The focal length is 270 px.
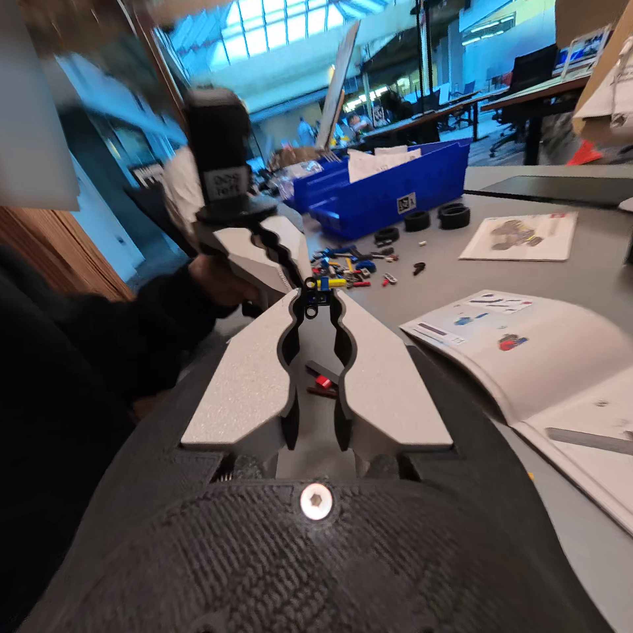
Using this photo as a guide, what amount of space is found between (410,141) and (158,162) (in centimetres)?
281.6

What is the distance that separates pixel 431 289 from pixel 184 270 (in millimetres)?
281

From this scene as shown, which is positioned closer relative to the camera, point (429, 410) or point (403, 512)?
point (403, 512)

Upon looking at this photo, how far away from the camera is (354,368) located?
0.084 meters

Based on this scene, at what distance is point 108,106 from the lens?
4.239 metres

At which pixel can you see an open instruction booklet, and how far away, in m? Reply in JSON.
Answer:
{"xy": [530, 359], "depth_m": 0.179}

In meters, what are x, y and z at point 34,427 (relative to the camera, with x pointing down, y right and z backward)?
(0.087, -0.221, -0.208)

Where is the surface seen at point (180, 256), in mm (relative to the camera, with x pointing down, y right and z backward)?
(-983, -2211, -4317)

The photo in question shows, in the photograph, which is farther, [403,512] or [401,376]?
[401,376]

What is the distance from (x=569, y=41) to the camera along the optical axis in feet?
4.413

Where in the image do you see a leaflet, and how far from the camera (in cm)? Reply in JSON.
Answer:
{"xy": [520, 236], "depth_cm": 34.7}

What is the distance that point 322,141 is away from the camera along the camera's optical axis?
4.093 feet

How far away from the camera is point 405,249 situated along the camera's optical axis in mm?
425

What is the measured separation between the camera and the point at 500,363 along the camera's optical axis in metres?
0.182

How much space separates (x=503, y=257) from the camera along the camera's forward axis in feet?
1.049

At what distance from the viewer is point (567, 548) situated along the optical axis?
0.119 m

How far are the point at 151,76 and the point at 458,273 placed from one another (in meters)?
6.735

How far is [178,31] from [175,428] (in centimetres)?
659.0

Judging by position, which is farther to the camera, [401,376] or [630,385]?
[630,385]
